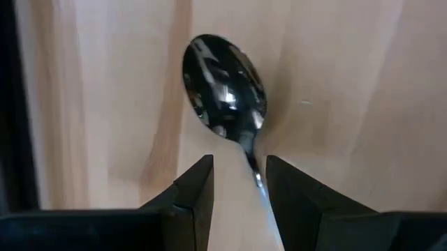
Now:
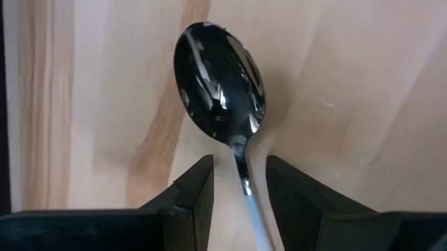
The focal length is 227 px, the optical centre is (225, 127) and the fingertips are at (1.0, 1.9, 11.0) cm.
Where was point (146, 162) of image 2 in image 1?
[154, 175]
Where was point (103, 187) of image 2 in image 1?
[120, 201]
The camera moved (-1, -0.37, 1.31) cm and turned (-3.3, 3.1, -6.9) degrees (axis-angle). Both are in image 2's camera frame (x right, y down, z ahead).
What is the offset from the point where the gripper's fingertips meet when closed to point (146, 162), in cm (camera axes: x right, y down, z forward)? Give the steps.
Match in image 1: (154, 175)
Lens distortion: small
Without the rotation = (154, 175) rotated by (3.3, -3.1, 6.9) degrees = (136, 153)
Parallax in x = 136 − 146 = -10 px
Pixels from centre = 136 − 225 = -89 px
Depth = (focal length × move right − pixels from centre × move ahead) ÷ parallax = (227 × (-1) − (-89) × 1.31) ÷ (-10) = (-227 − (-116.59)) ÷ (-10) = -110.41 ÷ (-10) = 11.0 cm
Right of the camera = (x − centre x) × depth ÷ focal length = (146 − 225) × 11.0 ÷ 227 = -3.8 cm
Down from the camera = (y − centre y) × depth ÷ focal length = (162 − 127) × 11.0 ÷ 227 = 1.7 cm
Offset = (right, down, depth) − fingertips = (-3.8, 1.7, 11.0) − (1.0, 1.9, 11.0) = (-4.8, -0.2, 0.0) cm
Would closing now pinch that exact spot? maybe
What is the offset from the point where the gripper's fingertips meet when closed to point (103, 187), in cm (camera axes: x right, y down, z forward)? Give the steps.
Match in image 1: (120, 201)
Lens distortion: small, but there's too little parallax to triangulate reliably
Depth ≈ 12.4 cm
Right of the camera = (x − centre x) × depth ÷ focal length = (103 − 225) × 12.4 ÷ 227 = -6.7 cm
Down from the camera = (y − centre y) × depth ÷ focal length = (187 − 127) × 12.4 ÷ 227 = 3.3 cm
Offset = (right, down, depth) − fingertips = (-6.7, 3.3, 12.4) − (1.0, 1.9, 11.0) = (-7.7, 1.4, 1.4) cm
Would closing now pinch that exact spot? no
